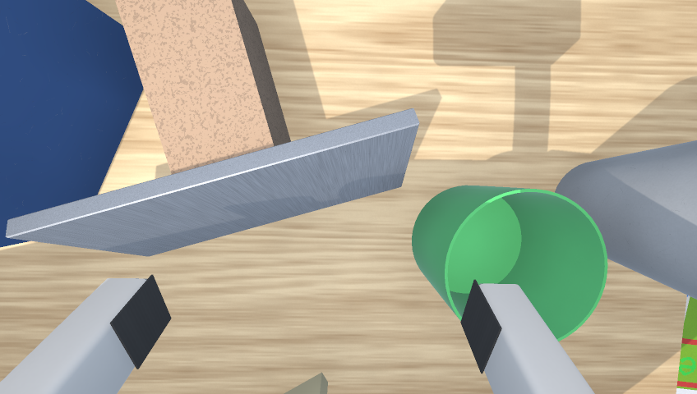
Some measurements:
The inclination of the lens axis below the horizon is 86°.
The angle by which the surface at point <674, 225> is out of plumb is 7°.
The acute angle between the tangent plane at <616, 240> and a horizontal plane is 83°.
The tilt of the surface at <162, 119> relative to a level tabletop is 0°.
